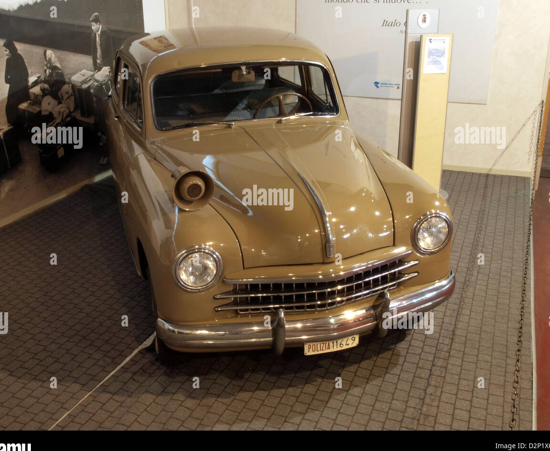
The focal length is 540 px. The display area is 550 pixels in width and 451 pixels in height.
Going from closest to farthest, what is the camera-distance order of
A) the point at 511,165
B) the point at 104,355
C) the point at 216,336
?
1. the point at 216,336
2. the point at 104,355
3. the point at 511,165

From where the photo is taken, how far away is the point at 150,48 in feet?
13.5

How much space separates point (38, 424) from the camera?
288cm

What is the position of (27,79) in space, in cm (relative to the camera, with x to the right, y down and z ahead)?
(-241, -143, 527)

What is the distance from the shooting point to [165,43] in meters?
4.11

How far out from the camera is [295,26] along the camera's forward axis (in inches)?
276

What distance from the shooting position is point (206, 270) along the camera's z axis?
2.78m

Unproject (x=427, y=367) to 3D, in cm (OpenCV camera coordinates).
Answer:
(93, 86, 334)

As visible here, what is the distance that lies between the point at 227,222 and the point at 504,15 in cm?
478

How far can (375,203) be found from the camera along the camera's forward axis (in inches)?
122

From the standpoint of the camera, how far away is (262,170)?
325cm

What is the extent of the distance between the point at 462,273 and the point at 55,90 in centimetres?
435

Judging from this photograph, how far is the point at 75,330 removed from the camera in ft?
12.1

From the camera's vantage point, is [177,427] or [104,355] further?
[104,355]

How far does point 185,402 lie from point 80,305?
136 centimetres

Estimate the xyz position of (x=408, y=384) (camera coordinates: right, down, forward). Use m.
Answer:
(0.77, 0.93, 3.19)

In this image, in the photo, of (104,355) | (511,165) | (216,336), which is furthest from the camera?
(511,165)

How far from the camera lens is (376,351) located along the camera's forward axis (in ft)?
11.5

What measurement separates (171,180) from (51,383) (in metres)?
1.38

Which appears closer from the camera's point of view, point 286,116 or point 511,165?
point 286,116

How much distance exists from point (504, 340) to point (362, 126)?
404 cm

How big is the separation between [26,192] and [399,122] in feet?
14.3
